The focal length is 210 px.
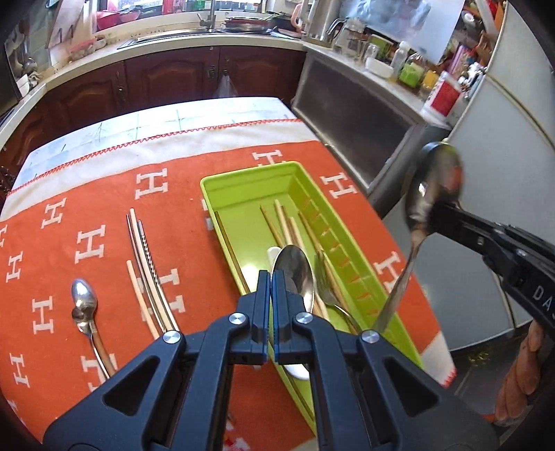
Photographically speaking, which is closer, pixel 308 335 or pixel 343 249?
pixel 308 335

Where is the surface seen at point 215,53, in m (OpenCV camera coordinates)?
(-0.212, -0.623, 0.613)

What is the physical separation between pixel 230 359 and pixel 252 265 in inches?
5.73

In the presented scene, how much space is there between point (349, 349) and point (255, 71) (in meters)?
0.961

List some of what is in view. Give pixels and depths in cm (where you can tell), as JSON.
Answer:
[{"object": "small spoon", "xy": [83, 301]}, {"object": "fork", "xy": [324, 280], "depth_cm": 20.9}, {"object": "orange cloth", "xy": [103, 243], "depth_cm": 18.6}, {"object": "steel spoon", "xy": [293, 274]}, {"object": "green tray", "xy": [249, 180], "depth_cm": 23.4}]

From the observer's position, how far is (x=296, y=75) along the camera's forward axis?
826mm

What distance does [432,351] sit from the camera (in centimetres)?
17.7

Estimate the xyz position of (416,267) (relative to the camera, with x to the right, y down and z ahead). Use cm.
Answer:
(45.5, 15.5, 54.9)

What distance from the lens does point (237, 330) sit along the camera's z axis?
0.072 m

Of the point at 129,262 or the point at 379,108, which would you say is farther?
the point at 379,108

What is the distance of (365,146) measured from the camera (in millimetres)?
639

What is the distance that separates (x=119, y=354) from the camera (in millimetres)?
129

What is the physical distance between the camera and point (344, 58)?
2.109 ft

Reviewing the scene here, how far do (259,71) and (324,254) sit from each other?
853mm

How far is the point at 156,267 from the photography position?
7.40 inches

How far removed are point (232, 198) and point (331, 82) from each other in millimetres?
711

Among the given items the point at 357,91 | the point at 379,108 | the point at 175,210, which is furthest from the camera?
the point at 357,91

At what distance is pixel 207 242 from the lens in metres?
0.217
